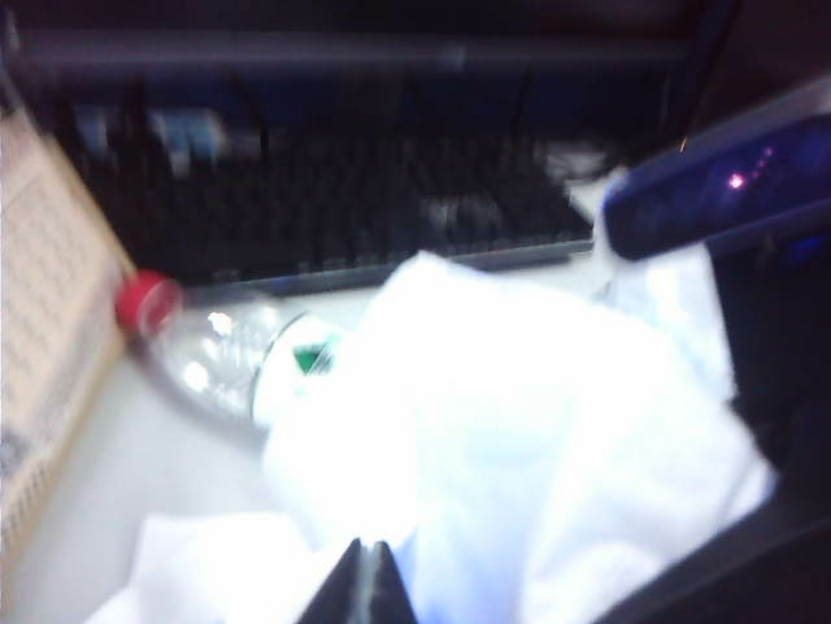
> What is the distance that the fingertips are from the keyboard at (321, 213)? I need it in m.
Roughly 0.355 metres
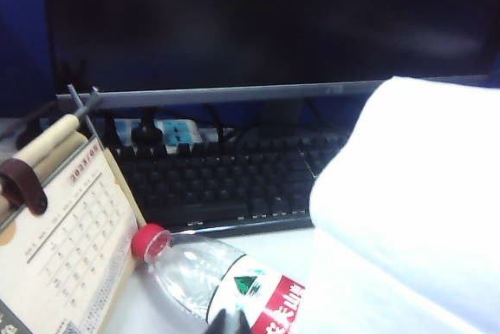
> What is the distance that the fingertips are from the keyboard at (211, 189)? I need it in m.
Roughly 0.358 metres
